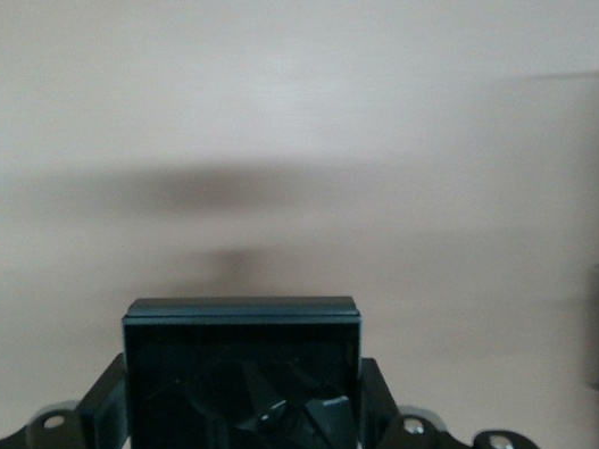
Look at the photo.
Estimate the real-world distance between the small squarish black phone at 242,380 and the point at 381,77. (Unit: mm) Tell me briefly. About 205mm, straight-line.
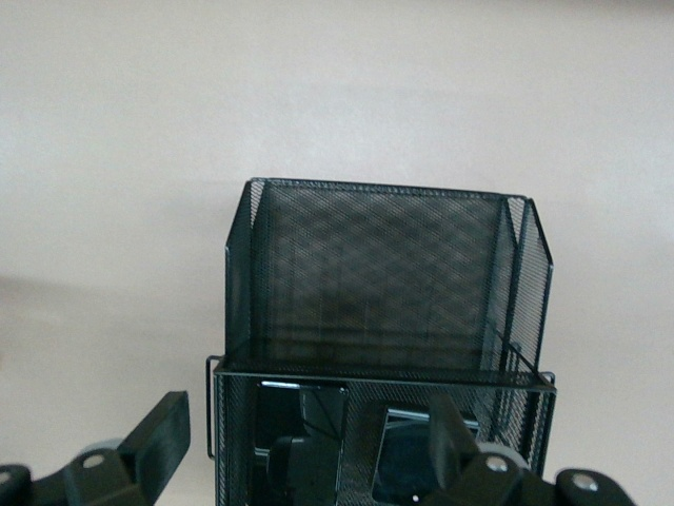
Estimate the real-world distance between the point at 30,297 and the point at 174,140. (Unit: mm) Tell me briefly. About 236mm, straight-line.
